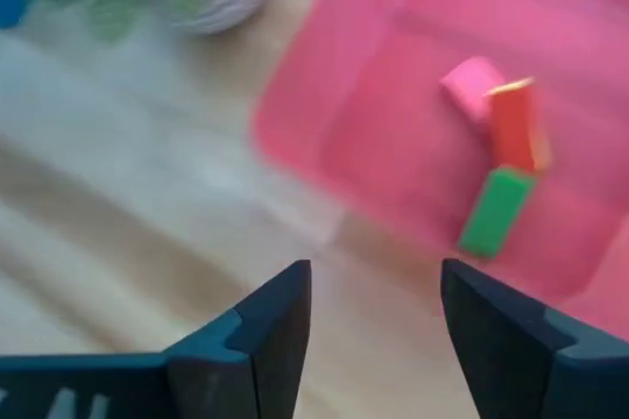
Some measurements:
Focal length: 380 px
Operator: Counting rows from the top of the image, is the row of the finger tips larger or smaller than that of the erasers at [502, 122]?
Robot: Larger.
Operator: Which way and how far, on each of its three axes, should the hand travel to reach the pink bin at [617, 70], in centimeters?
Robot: 13.7 centimeters to the right, then 5.6 centimeters up, then 12.2 centimeters forward.
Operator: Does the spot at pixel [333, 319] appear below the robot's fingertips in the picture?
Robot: Yes.
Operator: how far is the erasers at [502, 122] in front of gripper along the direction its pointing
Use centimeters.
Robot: 9.5 centimeters.
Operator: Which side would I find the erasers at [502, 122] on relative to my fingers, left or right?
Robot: Right.
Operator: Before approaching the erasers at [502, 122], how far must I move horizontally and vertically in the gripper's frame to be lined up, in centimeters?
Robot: 6.7 centimeters to the right, then 3.1 centimeters up.
